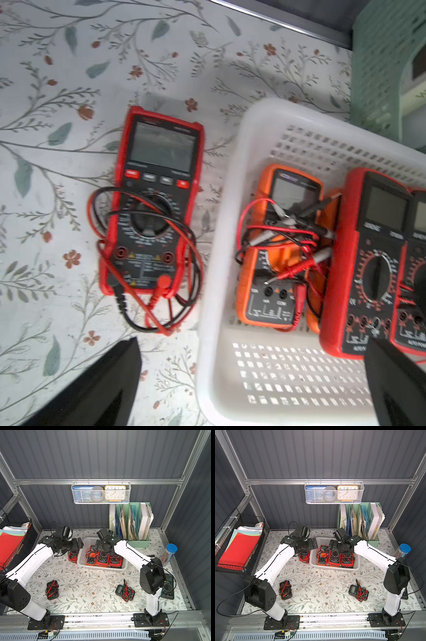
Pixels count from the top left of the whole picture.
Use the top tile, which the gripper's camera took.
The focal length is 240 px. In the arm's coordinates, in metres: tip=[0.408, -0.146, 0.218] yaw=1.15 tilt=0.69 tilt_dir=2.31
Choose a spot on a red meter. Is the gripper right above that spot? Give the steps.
Red meter: at (152, 209)
Spot straight below the gripper: (209, 304)
Error right in the image ≈ -0.048 m
Error up in the image ≈ 0.076 m
Image right, in the arm's axes = (cos(yaw), sin(yaw)) = (cos(1.15), sin(1.15)) = (0.408, 0.913)
Image up, in the arm's axes = (-sin(yaw), cos(yaw)) = (-0.913, 0.408)
Move = error right × image right + error up × image up = -0.048 × (0.408, 0.913) + 0.076 × (-0.913, 0.408) = (-0.089, -0.013) m
Target = tip + move = (0.408, -0.146) + (-0.089, -0.013) = (0.319, -0.159) m
Distance to move = √((-0.089)² + (-0.013)²) = 0.090 m
Lined up (within 0.02 m)? 0.090 ≥ 0.02, so no
